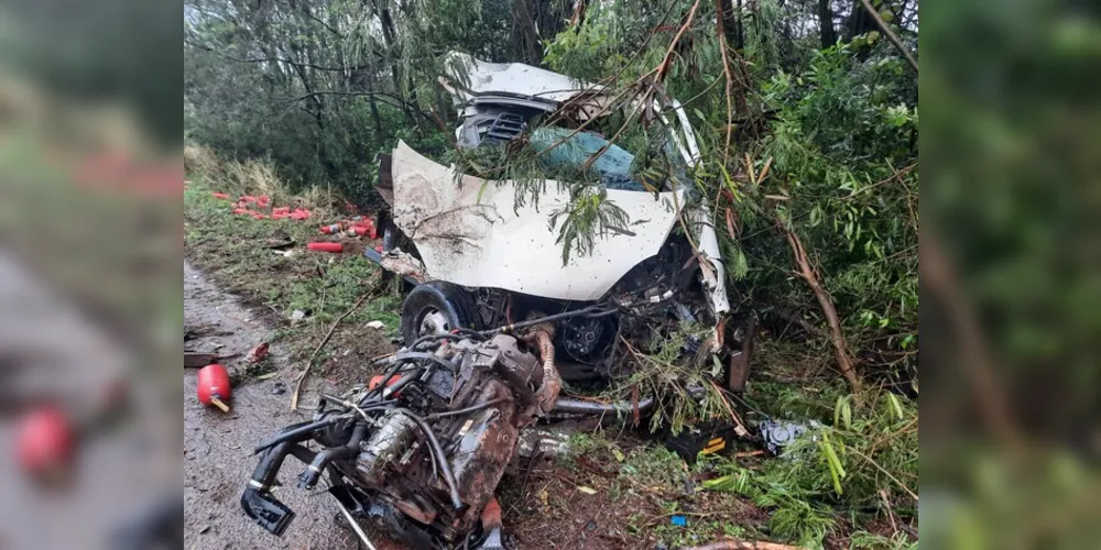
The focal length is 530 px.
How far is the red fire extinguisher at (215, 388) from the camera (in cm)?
369.7
